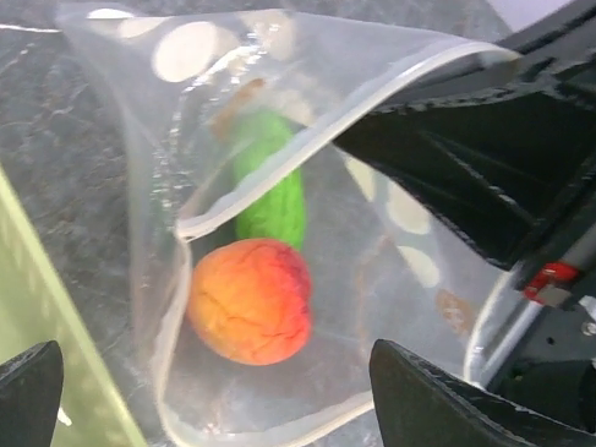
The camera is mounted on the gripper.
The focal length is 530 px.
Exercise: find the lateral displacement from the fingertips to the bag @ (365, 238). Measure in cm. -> right by 10.6 cm
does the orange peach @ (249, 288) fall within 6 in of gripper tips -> yes
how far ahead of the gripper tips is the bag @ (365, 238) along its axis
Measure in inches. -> 7.6 in
